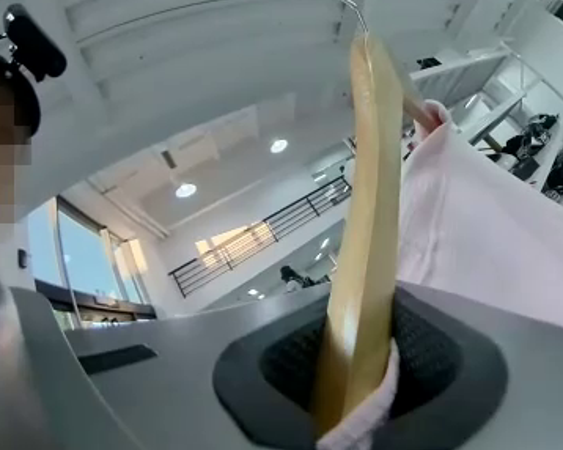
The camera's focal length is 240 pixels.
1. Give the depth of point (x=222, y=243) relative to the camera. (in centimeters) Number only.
702.4
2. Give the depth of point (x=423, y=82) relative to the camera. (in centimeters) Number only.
92.7
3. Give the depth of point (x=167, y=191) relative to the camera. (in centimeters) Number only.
632.2
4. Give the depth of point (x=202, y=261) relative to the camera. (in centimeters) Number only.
690.9
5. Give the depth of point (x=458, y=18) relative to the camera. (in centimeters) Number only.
162.5
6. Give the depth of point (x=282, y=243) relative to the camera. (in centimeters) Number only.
692.4
